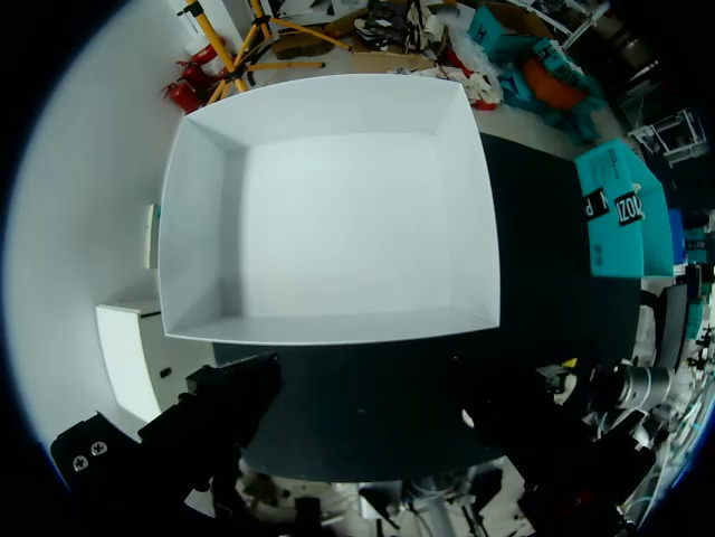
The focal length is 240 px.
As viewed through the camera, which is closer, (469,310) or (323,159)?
(469,310)

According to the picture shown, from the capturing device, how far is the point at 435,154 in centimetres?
34.2

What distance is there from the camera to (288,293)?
0.345 meters

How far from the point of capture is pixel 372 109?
10.79 inches

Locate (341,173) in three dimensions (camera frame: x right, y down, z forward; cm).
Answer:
(-3.4, -15.5, 34.2)

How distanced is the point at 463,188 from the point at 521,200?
0.183 meters

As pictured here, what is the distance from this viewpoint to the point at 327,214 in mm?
343

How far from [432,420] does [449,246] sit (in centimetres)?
29.9

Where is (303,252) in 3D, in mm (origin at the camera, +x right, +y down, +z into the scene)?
(-89, -33, 344)

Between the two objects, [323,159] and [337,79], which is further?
[323,159]

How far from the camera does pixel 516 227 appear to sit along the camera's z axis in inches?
13.64

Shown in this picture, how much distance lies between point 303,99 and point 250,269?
264mm

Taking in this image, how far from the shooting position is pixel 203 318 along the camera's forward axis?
29.1 centimetres

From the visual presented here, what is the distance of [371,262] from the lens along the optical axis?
0.345 m

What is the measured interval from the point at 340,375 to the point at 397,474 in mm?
271

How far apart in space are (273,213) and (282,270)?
0.091 metres

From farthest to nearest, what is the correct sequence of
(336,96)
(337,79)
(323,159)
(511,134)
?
1. (511,134)
2. (323,159)
3. (336,96)
4. (337,79)

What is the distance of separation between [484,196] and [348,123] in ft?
0.764

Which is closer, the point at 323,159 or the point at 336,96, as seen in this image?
the point at 336,96

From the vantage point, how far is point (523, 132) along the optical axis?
118.0cm

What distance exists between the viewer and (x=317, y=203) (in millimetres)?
343

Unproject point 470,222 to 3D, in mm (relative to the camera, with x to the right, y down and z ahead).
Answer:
(128, -62, 257)

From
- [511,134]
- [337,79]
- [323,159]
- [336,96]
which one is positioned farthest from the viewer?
[511,134]
